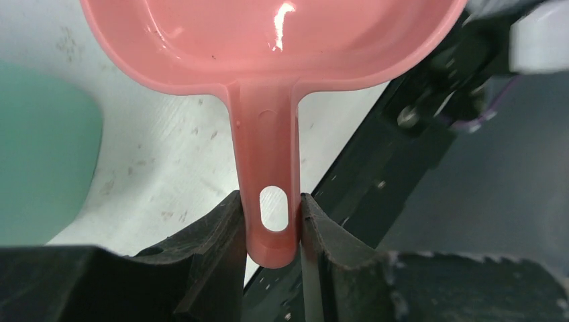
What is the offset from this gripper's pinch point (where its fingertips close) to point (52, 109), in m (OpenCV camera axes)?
(-0.200, -0.066, 0.106)

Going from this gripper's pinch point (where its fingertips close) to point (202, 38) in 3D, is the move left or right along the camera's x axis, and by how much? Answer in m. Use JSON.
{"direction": "left", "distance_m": 0.031}

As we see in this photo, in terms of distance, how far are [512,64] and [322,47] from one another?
277 mm

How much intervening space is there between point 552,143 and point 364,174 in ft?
1.14

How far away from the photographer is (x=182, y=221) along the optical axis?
0.39 metres

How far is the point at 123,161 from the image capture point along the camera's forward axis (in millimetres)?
359

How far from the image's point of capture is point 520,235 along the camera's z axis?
0.50m

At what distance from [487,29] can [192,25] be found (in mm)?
316

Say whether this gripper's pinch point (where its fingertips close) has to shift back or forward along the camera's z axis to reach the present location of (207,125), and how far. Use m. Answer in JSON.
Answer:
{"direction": "forward", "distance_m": 0.224}

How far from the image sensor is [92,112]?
32.4 centimetres

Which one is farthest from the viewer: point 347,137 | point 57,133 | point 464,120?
point 464,120

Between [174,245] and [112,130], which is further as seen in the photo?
[112,130]

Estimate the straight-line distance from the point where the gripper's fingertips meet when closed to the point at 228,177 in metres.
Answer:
0.25

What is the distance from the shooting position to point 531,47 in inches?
10.61

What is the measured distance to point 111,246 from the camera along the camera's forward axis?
1.219ft

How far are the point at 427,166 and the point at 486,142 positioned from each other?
11.2 centimetres

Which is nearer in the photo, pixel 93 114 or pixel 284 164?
pixel 284 164

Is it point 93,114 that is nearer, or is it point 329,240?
point 329,240

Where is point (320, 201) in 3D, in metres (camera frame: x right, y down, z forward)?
(0.054, 0.053, 0.419)

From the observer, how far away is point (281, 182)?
0.12 metres

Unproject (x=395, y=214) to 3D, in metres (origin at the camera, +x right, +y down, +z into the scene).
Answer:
(0.173, 0.076, 0.445)

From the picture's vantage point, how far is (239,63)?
0.13 meters

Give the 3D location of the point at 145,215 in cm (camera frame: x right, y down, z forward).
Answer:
(-17.8, 6.5, 37.4)

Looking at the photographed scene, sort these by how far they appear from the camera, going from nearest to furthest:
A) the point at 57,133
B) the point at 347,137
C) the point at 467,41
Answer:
1. the point at 57,133
2. the point at 467,41
3. the point at 347,137

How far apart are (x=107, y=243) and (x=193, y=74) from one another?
34.0cm

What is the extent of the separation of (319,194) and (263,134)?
0.31 meters

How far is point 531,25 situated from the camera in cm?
26.3
